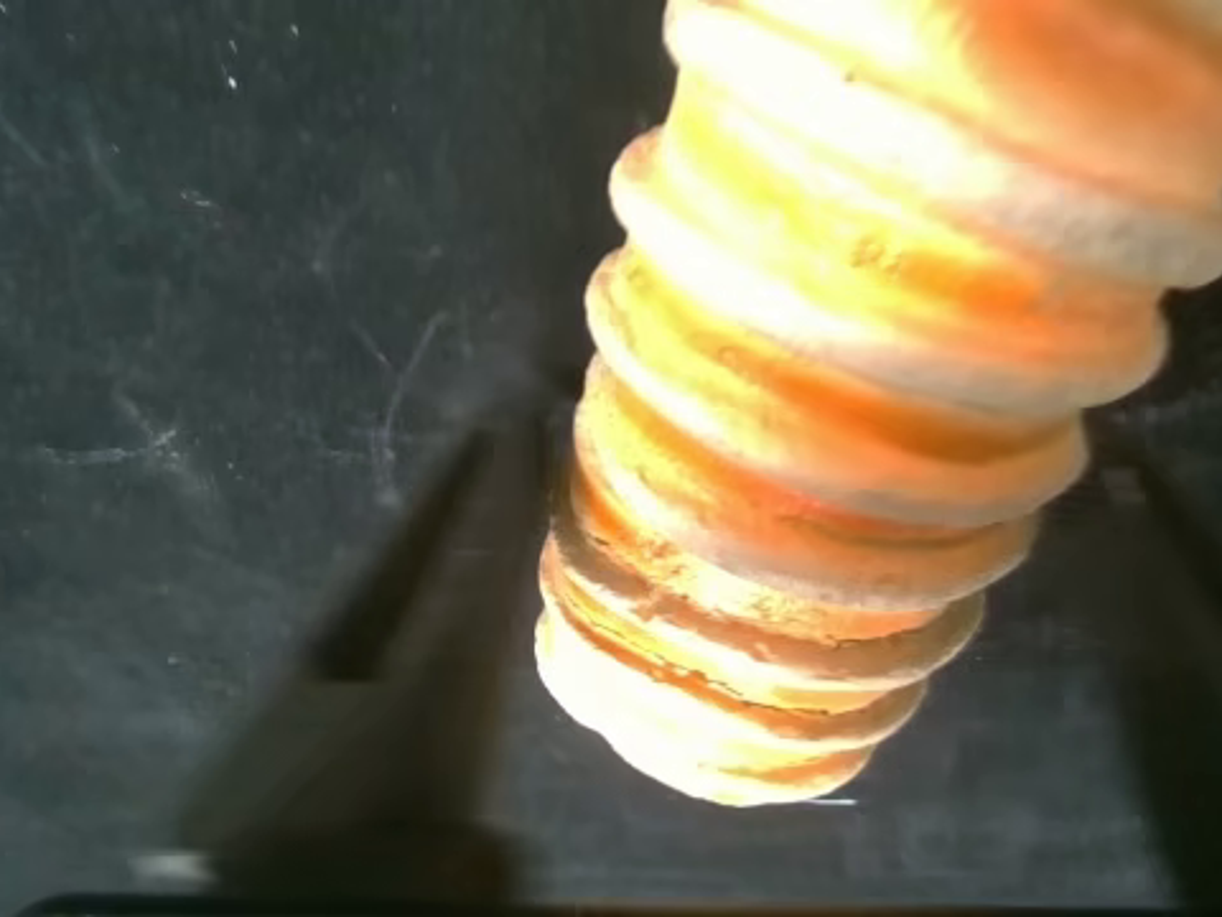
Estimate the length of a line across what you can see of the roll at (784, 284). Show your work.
Physical size ~ 5.9 cm
Edge pixels: (610, 190), (1084, 448)
Apparent size = sqrt((1084 - 610)**2 + (448 - 190)**2) = 540 px
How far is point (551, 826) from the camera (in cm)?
23.5
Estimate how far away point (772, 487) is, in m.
0.09
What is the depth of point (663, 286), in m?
0.09
